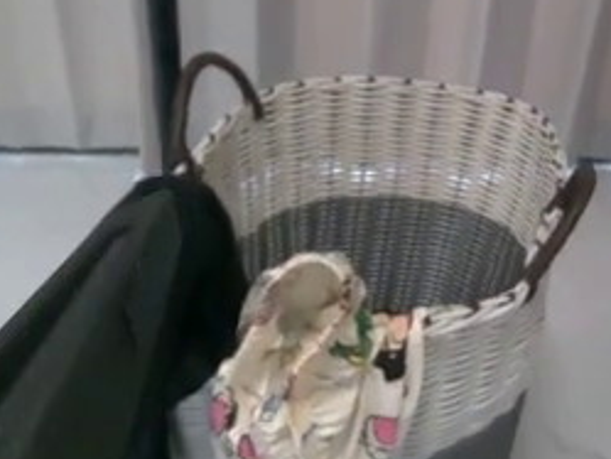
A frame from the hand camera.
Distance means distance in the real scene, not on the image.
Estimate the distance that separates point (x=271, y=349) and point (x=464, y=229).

0.49 m

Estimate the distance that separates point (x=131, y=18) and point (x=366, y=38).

0.41 m

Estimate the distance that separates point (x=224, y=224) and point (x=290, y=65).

1.05 m

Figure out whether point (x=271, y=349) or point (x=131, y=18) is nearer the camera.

point (x=271, y=349)

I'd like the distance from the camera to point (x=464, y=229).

0.93 m

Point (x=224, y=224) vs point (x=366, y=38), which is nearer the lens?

point (x=224, y=224)

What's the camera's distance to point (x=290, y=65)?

1.50 m

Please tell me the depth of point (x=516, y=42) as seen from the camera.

1.44 m

